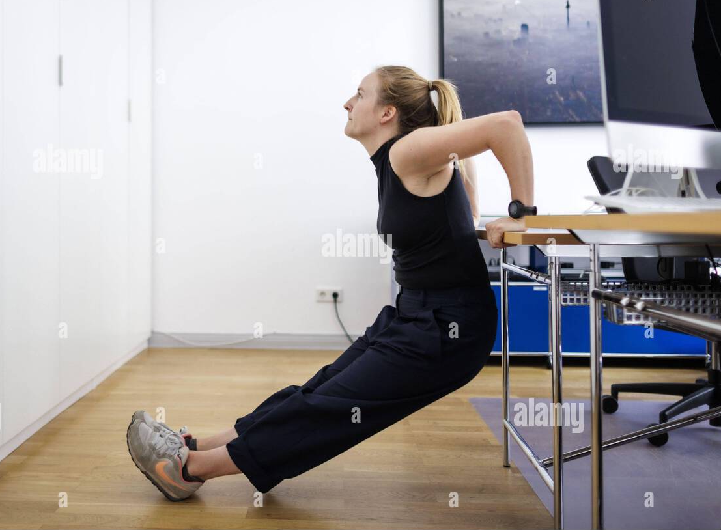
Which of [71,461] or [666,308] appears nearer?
[666,308]

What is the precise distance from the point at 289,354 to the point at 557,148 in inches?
74.0

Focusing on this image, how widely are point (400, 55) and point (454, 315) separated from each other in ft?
8.16

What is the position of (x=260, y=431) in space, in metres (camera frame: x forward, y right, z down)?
(1.44, -0.23, 0.38)

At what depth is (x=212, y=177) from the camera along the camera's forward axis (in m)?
3.58

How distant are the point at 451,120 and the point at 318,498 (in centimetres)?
100

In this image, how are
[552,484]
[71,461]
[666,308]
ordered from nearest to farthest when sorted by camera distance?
[666,308]
[552,484]
[71,461]

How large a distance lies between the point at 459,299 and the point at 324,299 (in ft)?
7.15

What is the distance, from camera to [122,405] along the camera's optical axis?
2.42 metres

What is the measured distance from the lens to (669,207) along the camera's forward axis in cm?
83

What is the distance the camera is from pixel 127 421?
7.33 feet

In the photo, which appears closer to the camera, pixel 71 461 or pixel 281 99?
pixel 71 461

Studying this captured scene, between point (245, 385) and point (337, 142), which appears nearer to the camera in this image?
point (245, 385)

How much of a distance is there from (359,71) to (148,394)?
2071 mm

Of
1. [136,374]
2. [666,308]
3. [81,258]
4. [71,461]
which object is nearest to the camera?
[666,308]

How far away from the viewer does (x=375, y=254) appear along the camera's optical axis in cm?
359

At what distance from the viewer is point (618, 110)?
1.02m

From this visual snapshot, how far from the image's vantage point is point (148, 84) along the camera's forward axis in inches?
138

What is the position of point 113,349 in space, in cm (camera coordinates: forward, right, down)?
(288, -112, 39)

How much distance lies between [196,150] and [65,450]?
204 cm

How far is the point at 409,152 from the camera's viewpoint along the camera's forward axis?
1.33 metres

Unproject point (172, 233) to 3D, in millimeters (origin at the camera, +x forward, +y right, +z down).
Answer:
(3584, -1056, -177)

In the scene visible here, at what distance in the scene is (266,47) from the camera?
357cm
